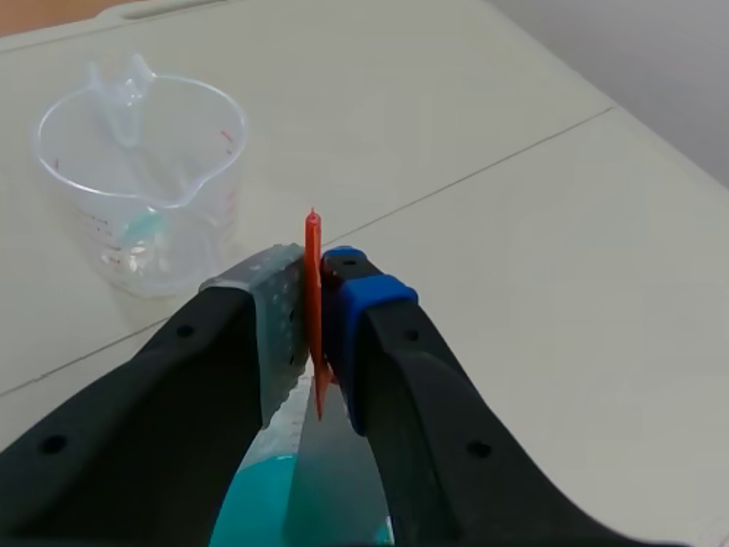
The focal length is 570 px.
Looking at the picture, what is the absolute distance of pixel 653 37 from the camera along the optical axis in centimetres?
56.7

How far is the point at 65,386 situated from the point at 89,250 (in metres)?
0.083

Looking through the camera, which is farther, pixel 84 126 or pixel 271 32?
pixel 271 32

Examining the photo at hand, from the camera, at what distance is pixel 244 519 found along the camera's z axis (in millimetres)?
241

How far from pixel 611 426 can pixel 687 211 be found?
201mm

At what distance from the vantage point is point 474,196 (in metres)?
0.399

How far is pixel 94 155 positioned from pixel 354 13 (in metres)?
0.300

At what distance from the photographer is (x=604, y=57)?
2.030 feet

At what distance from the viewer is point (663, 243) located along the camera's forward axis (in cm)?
40.1

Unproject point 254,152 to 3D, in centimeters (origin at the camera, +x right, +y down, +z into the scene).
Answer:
(-7.5, -8.3, 39.0)

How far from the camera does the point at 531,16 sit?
669 mm

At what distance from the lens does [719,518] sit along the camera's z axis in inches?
11.66

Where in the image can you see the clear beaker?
(143, 182)

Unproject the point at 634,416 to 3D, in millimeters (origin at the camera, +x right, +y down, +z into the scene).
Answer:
(153, 81, 322)

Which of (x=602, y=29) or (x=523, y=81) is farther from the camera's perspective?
(x=602, y=29)

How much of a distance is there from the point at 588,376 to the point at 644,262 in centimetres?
10.8

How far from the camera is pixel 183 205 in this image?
0.796ft

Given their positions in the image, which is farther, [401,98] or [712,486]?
[401,98]
